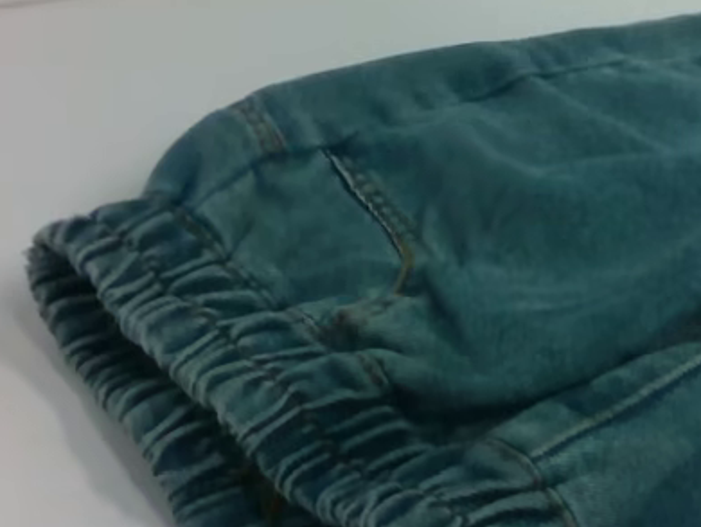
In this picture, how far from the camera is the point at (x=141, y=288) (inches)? 12.1 in
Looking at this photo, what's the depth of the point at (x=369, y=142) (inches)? 15.5 in
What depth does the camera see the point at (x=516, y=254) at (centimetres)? 35.2 cm
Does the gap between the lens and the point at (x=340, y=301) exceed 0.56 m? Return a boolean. false
